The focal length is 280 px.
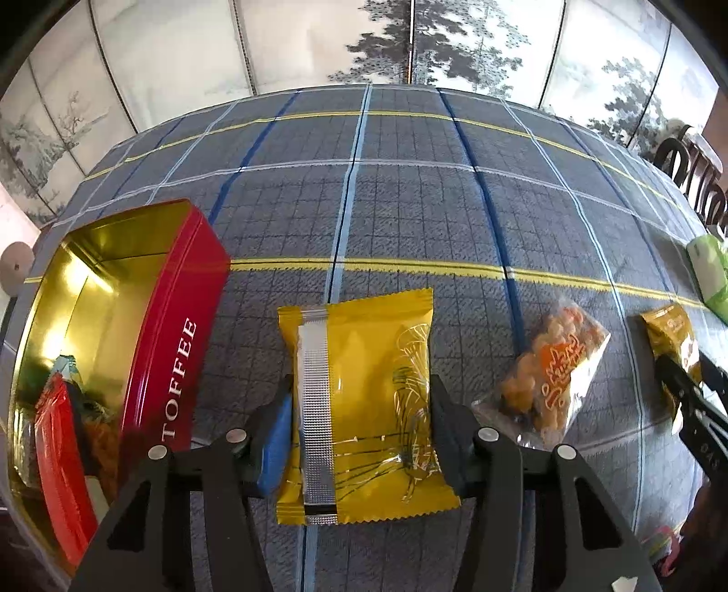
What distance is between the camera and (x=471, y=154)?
0.710ft

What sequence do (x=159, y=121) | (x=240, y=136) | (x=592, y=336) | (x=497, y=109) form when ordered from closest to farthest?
(x=592, y=336)
(x=240, y=136)
(x=497, y=109)
(x=159, y=121)

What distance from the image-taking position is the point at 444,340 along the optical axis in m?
0.136

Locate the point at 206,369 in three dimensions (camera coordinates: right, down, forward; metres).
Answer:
(-0.084, 0.032, 0.132)

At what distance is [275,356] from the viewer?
135 mm

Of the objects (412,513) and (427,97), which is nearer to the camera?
(412,513)

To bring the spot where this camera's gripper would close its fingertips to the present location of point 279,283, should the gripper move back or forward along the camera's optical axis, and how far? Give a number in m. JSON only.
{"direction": "forward", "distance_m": 0.024}

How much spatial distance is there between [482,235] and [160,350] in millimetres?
192

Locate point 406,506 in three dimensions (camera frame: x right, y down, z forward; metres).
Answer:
(0.017, 0.075, 0.087)

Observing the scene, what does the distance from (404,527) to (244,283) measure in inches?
6.10

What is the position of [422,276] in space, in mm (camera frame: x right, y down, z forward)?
(33, -18, 154)

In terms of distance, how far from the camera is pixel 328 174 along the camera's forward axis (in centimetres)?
20.1

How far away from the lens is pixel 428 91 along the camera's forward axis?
0.995 feet

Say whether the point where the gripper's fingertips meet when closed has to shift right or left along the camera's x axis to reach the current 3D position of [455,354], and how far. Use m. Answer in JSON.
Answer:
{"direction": "right", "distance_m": 0.046}

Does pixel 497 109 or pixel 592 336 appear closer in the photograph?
pixel 592 336

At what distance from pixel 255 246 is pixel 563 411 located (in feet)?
0.643

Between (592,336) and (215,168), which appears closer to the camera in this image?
(592,336)

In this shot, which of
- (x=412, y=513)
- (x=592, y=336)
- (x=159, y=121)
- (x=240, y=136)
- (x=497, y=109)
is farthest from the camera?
(x=159, y=121)

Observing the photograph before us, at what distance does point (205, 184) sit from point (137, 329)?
14.3cm

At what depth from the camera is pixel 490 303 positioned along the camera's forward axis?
0.145 metres

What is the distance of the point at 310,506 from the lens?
0.085 meters

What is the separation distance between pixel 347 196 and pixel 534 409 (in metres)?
0.175

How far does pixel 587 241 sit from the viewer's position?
0.169 m

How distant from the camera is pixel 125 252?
160 mm

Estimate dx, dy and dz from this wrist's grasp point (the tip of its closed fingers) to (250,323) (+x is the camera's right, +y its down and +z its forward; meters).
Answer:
(-0.060, -0.027, 0.013)

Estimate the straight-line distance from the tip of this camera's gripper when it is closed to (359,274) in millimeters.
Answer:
60

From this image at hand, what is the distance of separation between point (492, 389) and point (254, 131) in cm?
32.6
